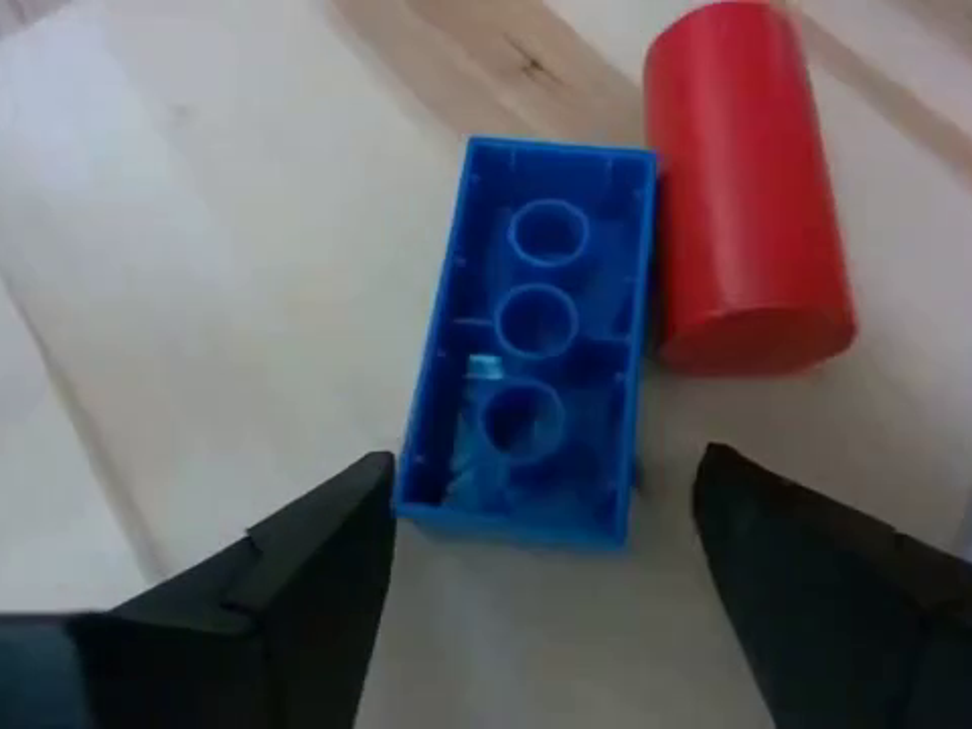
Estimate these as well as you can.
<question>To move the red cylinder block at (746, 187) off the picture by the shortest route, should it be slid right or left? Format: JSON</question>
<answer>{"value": "right"}</answer>
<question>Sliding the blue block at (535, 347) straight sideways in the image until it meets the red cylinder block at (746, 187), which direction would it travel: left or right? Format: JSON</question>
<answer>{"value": "right"}</answer>
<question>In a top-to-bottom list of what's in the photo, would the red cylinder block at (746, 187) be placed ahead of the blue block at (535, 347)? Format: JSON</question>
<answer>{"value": "yes"}</answer>
